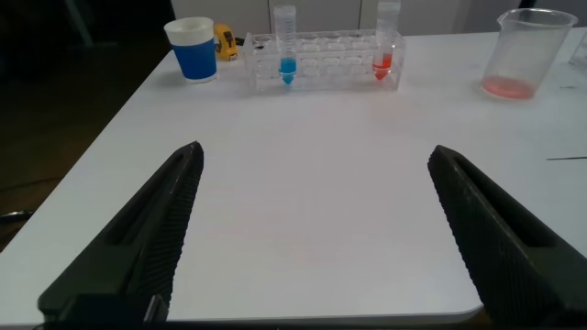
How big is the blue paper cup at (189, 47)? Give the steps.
True span ≈ 10.6 cm
Edge pixels: (188, 17), (192, 81)
Span in pixels = √((192 - 188)² + (81 - 17)²) = 64 px
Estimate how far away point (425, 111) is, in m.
0.41
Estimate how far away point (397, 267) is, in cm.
24.1
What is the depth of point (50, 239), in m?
0.28
